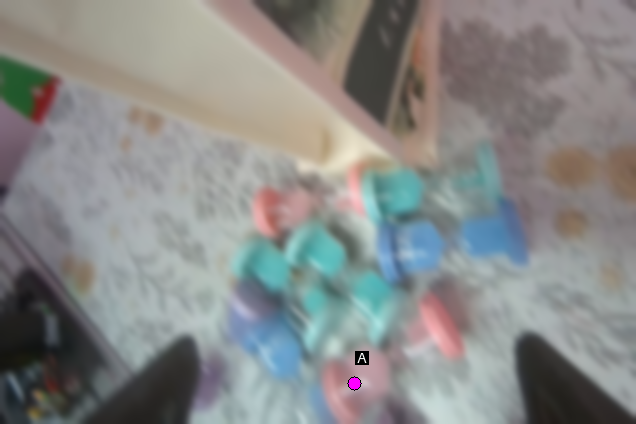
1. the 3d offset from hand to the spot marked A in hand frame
left by 0.1 cm, down by 14.2 cm, forward by 8.2 cm
